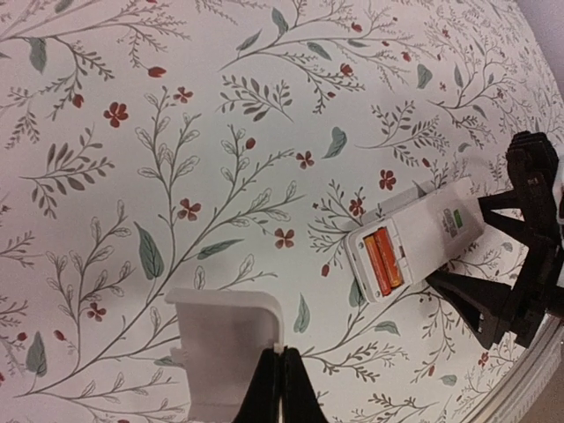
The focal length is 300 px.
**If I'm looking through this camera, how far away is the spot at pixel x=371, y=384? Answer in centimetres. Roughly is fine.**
20

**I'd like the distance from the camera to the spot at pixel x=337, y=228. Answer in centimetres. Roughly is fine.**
20

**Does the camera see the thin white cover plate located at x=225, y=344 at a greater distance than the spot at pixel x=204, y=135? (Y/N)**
N

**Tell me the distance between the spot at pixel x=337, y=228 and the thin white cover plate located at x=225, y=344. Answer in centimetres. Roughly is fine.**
12

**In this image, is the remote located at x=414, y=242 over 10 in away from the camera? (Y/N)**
N

